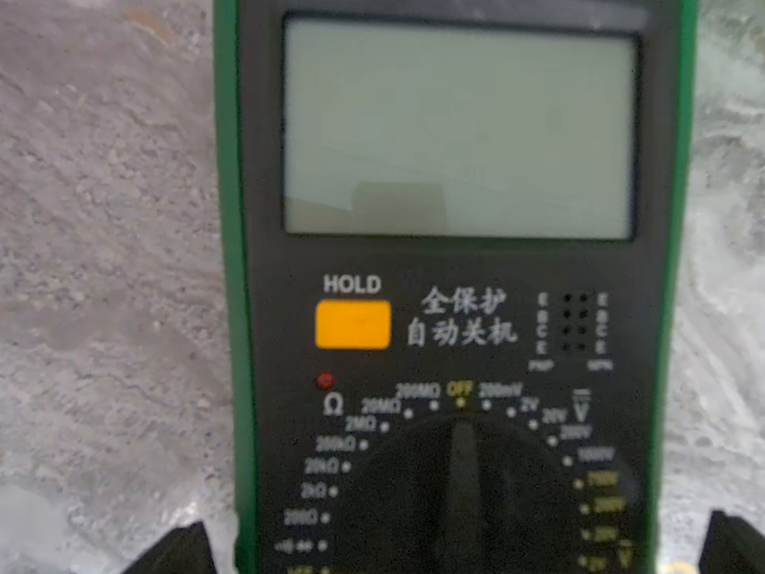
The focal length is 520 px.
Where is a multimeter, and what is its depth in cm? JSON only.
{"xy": [457, 67], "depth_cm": 9.1}
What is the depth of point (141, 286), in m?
0.110
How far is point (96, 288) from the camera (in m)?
0.109
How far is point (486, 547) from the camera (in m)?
0.093
